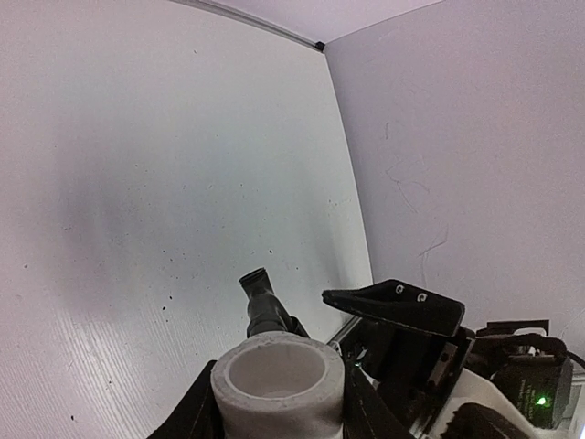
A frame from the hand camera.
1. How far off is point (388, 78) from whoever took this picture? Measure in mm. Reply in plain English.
Estimated at 748 mm.
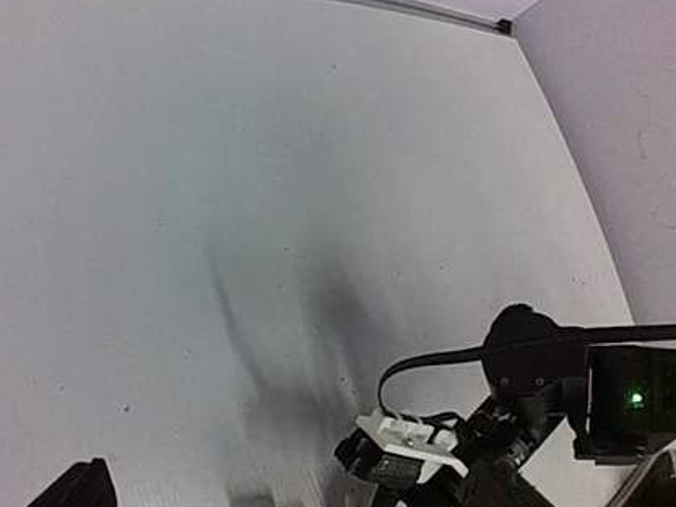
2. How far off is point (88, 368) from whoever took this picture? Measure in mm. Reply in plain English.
Estimated at 330 mm.
